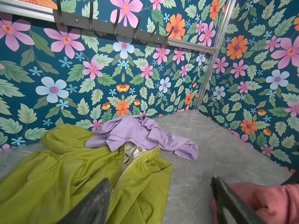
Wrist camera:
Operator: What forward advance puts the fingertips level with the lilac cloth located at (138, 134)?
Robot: I'd say 0.319 metres.
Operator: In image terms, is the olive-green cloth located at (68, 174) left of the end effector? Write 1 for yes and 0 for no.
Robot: 1
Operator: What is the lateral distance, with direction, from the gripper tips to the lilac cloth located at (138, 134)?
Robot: For the lilac cloth located at (138, 134): 0.087 metres left.
